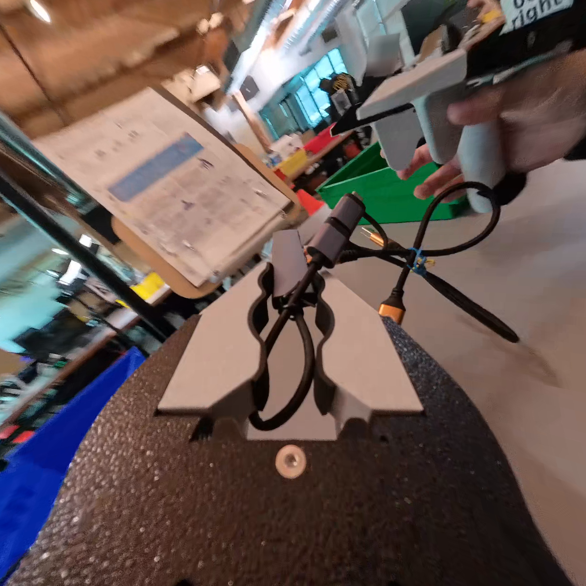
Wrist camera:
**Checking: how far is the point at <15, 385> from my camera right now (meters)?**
1.558 m

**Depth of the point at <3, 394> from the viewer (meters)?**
1.564 m

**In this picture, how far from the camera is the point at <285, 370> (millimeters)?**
312 mm

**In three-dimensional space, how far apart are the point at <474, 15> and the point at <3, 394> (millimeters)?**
6610 mm

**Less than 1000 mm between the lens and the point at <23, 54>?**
no

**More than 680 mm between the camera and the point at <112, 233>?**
yes

